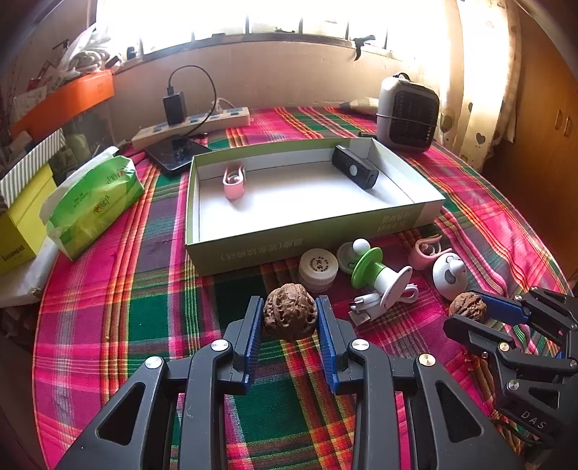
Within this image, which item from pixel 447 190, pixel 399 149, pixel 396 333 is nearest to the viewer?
pixel 396 333

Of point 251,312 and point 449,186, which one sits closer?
point 251,312

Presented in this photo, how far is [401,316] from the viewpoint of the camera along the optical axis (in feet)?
0.465

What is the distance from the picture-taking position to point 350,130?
1.297ft

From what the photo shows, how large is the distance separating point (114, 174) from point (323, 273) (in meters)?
0.264

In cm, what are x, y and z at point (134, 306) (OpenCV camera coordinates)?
(-12.2, 4.8, 14.0)

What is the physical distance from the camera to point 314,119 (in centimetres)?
43.4

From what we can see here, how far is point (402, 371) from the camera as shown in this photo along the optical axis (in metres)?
0.064

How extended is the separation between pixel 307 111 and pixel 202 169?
1.215ft

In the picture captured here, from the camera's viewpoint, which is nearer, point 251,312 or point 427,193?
point 251,312

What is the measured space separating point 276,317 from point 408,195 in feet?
0.731

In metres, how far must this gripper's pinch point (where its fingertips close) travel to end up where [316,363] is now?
0.042

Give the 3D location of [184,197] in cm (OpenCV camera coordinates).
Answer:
(-11.9, -5.5, 23.0)

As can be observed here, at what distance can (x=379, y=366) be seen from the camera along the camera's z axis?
6.5 cm

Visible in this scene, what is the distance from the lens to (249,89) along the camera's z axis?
47.1 cm

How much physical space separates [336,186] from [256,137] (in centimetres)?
18.5

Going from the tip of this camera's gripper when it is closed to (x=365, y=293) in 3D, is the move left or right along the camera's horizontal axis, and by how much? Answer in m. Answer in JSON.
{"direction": "right", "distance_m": 0.057}

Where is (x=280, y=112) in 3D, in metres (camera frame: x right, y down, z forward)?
(-0.021, -0.322, 0.468)

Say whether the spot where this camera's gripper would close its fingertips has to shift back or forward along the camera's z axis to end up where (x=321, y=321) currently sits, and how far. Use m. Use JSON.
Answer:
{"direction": "back", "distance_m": 0.033}

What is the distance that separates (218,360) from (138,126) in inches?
24.68

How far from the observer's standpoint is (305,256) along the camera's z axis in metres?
0.153

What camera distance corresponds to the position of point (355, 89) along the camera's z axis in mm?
525

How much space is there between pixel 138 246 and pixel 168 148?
8.48 inches

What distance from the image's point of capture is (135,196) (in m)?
0.220

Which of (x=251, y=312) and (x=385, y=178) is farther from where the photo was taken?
(x=385, y=178)

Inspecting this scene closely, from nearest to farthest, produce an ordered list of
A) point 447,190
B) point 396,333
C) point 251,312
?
point 251,312 → point 396,333 → point 447,190

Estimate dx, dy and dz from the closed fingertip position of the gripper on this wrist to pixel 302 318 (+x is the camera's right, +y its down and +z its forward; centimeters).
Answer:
(0.7, -0.1, -3.0)
